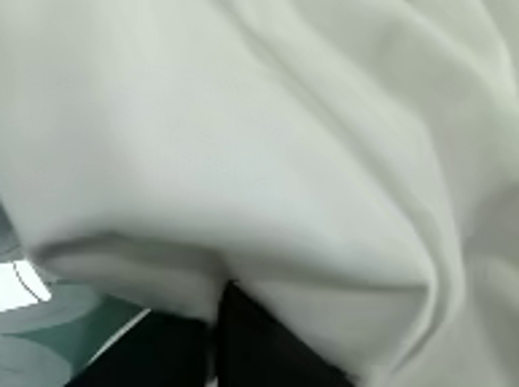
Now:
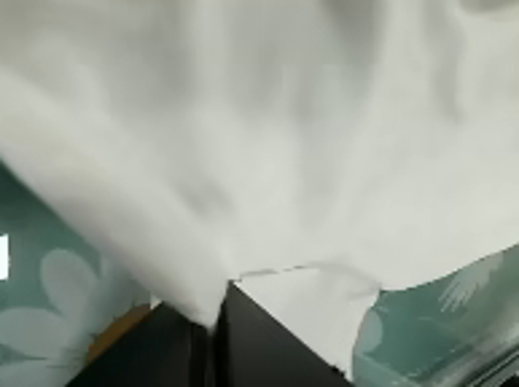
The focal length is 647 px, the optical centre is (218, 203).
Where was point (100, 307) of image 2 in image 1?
out of view
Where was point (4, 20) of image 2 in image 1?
out of view
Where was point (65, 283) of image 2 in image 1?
out of view
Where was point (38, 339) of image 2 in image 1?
out of view
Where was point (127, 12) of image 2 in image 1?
out of view
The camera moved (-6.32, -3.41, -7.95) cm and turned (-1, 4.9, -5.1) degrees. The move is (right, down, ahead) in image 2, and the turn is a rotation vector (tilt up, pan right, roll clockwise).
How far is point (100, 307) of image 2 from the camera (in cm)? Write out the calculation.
Same point in image 1: out of view, so can't triangulate
Estimated depth ≈ 19.6 cm
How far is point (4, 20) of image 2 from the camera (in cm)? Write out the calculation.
Same point in image 1: out of view, so can't triangulate
Estimated depth ≈ 13.6 cm
